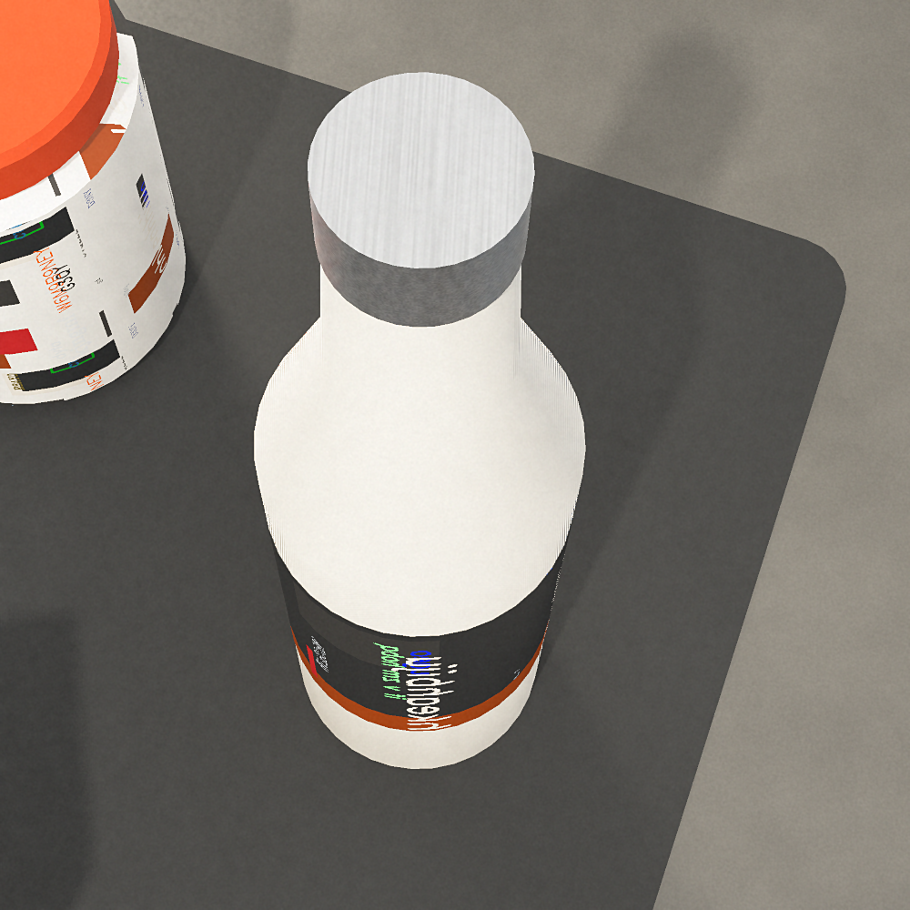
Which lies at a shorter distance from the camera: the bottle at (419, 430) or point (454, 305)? point (454, 305)
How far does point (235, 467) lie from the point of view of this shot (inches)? 18.3 in
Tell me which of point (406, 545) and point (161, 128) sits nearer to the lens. point (406, 545)
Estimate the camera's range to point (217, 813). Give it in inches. 16.9 in
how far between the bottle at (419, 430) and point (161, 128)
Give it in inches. 10.2 in
